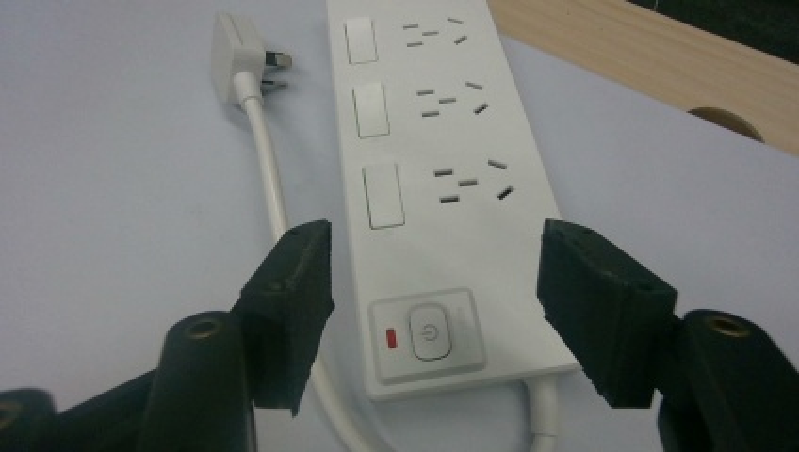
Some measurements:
Input: What is the Euclidean distance between the power button at pixel [428, 315] and the white power strip at pixel [451, 202]?
Output: around 4.7 cm
Input: For my lab report, what is the width of the power button?
Output: around 1.3 cm
Input: In this image, which is closer: the white power strip at pixel [451, 202] or the wooden strip at pixel [694, 70]?
Output: the white power strip
